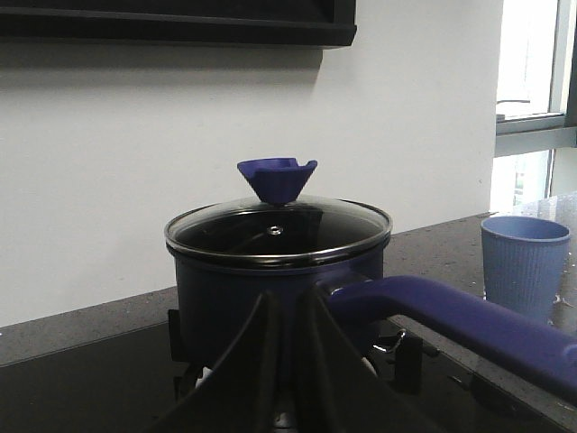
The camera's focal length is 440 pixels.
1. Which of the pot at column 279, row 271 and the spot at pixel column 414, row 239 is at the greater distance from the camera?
The spot at pixel column 414, row 239.
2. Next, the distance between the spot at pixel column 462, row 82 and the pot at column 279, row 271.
About 62.2 cm.
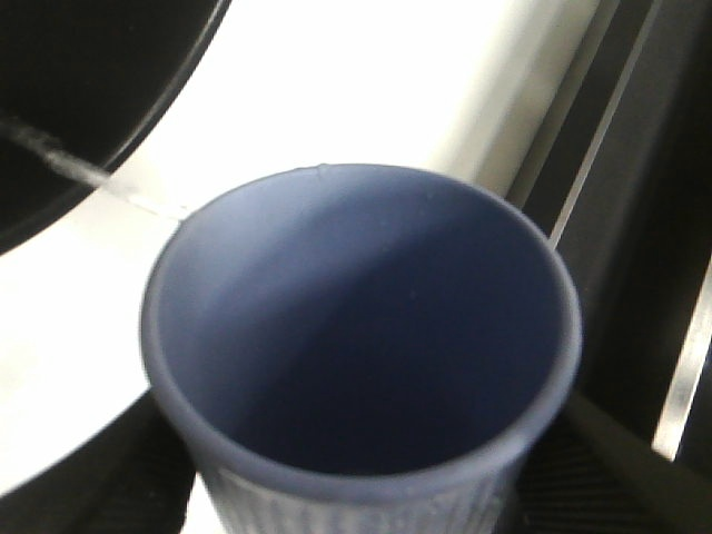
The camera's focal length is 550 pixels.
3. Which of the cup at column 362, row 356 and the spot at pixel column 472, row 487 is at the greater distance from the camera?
The cup at column 362, row 356.
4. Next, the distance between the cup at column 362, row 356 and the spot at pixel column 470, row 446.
About 3.8 cm.
